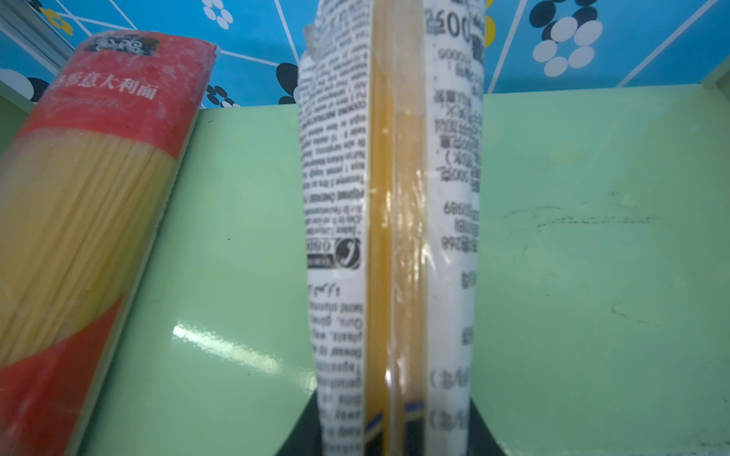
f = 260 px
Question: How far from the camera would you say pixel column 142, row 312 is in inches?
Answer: 5.4

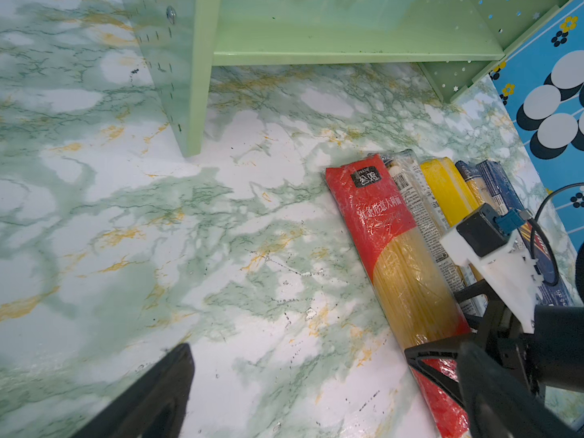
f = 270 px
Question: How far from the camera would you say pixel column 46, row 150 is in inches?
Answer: 9.3

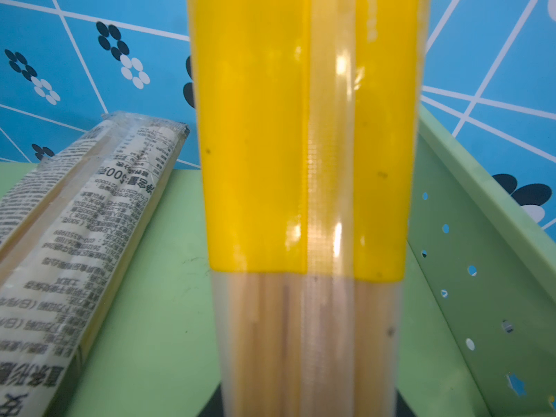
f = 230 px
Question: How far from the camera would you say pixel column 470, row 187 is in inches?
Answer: 5.0

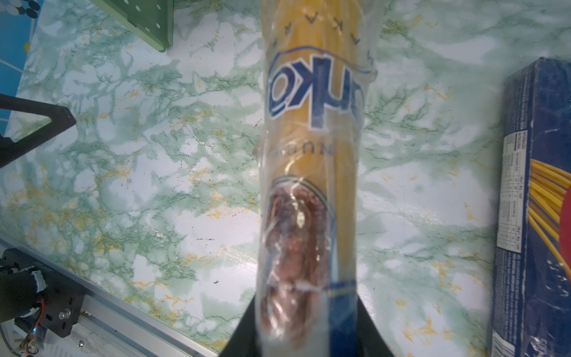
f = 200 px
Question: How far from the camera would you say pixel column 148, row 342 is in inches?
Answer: 10.4

